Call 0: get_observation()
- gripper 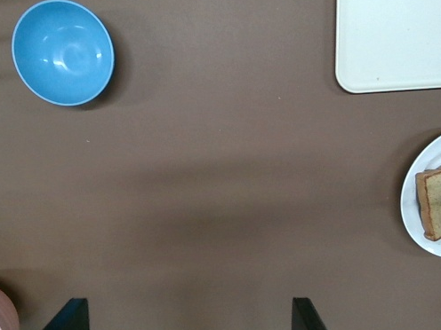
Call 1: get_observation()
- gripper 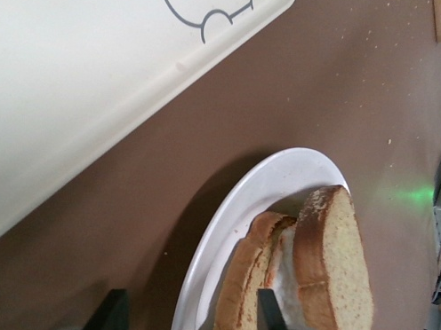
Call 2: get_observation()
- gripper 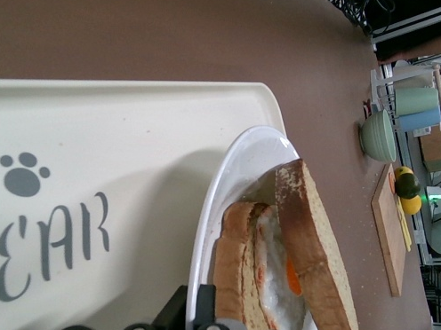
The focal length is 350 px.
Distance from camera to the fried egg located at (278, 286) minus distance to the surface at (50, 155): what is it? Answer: 3.9 cm
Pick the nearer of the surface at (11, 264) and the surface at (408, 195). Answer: the surface at (11, 264)
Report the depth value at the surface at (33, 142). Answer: 15.3 cm
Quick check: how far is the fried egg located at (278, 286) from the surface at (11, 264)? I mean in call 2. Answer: 13.7 cm
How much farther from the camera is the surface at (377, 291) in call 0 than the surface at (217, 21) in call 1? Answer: 39.5 cm
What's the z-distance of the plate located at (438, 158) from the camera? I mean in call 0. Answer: 54.6 cm
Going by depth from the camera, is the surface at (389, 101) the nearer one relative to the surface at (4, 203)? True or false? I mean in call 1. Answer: false
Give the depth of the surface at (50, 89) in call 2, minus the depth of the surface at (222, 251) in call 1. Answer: -5.5 cm
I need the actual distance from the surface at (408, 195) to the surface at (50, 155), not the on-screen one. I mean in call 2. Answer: 102.7 cm
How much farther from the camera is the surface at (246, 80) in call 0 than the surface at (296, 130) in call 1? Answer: 22.9 cm
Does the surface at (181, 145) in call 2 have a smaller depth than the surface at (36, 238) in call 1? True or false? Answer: false
